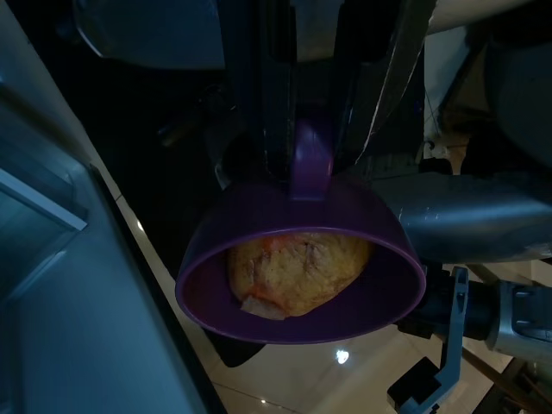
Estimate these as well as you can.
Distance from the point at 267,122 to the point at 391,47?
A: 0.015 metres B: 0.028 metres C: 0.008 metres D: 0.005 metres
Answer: B: 0.028 metres
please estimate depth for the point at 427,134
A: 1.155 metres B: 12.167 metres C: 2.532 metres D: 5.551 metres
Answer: A: 1.155 metres
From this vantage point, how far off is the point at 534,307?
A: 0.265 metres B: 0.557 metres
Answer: A: 0.265 metres
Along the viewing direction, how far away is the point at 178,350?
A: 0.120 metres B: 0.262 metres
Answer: B: 0.262 metres
